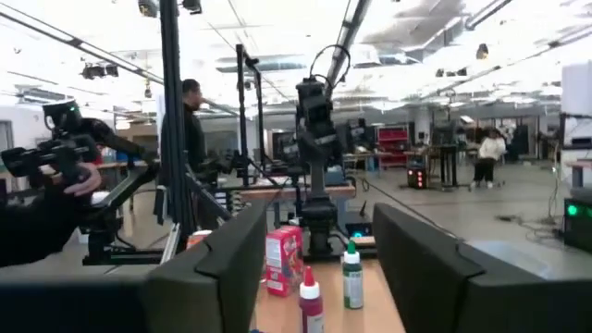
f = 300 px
How much reach is still needed along the approach axis to get level with the red colour bottle near (311, 302)? Measure in m.
Answer:
0.221
you need to point at the red colour bottle near (311, 302) - up or down in your camera picture?
Answer:
down
